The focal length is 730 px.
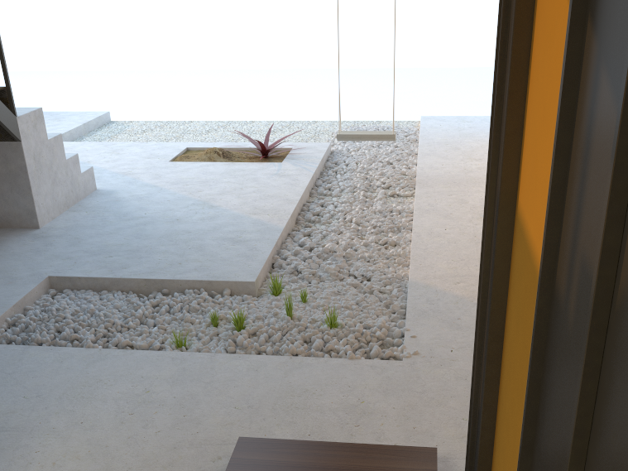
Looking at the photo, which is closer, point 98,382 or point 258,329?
point 98,382

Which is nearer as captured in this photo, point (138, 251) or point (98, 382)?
point (98, 382)

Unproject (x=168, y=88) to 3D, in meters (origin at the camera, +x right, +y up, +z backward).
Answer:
(-3.01, 3.00, -15.68)

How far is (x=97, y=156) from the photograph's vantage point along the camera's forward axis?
6.89 m

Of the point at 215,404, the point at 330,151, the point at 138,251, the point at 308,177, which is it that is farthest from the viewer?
the point at 330,151

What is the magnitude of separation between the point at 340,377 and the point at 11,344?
166 cm

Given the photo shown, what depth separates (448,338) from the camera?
134 inches

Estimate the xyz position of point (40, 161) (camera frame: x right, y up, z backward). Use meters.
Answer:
(-1.82, 0.48, -4.99)

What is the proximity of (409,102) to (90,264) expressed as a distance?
9.91 meters

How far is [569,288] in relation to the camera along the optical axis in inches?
40.7

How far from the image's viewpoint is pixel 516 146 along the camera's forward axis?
1478mm

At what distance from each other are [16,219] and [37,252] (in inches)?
22.4

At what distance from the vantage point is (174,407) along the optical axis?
115 inches

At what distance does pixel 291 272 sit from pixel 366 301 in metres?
0.58

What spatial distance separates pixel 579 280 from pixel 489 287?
2.20 ft

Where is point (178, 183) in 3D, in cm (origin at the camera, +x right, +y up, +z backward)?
(-108, 41, -592)

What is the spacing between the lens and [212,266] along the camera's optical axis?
4218mm

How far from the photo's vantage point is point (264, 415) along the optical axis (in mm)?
2852

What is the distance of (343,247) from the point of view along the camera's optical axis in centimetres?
462

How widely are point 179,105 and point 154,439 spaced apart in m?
11.6

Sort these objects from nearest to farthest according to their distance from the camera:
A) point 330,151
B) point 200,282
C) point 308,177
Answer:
point 200,282 < point 308,177 < point 330,151

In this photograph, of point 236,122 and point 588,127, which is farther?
point 236,122

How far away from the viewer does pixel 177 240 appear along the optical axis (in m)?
4.66
